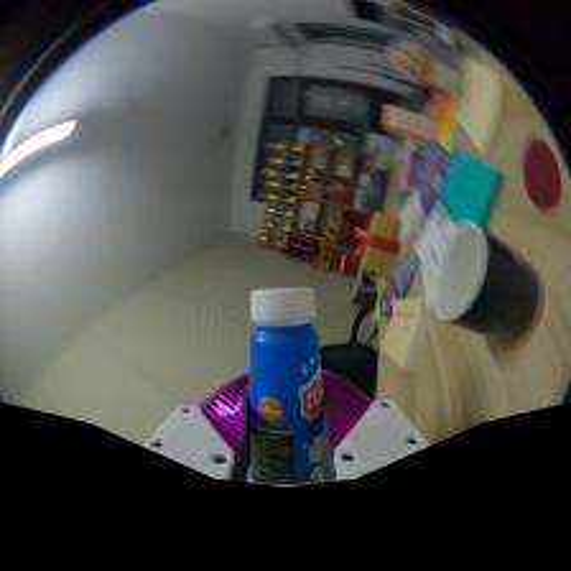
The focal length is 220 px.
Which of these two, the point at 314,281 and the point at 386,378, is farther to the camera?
the point at 314,281

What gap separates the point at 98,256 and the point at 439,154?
2527 mm

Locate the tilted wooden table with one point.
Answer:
(498, 383)

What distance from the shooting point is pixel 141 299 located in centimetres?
214.6

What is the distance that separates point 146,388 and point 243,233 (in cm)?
305.8

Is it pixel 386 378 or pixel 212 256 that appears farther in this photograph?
pixel 212 256

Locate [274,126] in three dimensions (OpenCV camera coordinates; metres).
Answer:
(-0.203, -2.494, 2.859)

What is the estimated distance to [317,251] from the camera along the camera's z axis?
3.303 m

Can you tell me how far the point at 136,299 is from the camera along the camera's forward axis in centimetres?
212.8

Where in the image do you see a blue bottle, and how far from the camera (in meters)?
(281, 383), 0.094 meters

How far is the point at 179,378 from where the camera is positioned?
1534 mm

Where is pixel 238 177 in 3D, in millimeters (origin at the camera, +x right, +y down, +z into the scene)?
(-823, -1814, 3408)

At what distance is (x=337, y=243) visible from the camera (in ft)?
10.383

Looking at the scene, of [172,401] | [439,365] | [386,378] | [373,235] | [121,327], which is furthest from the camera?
[121,327]

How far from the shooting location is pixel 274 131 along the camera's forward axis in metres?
2.898

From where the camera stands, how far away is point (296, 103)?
2.574 metres

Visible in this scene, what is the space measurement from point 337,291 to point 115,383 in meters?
2.760

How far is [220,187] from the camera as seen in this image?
3.193 metres

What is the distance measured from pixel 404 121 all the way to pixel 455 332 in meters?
0.622
